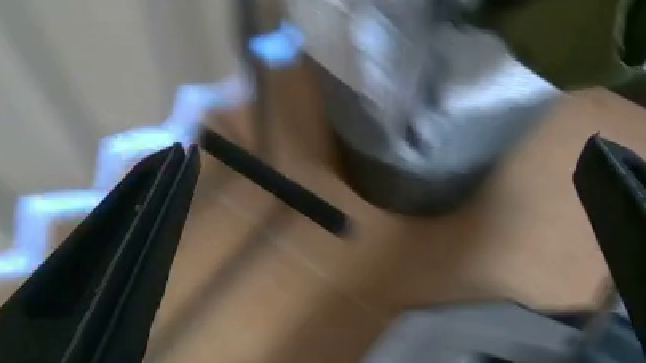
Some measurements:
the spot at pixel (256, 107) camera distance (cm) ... 115.7
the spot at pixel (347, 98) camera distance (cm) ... 82.4
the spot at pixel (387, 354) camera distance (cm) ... 72.1
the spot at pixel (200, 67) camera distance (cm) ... 106.7
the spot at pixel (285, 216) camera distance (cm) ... 101.4
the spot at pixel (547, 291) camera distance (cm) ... 92.1
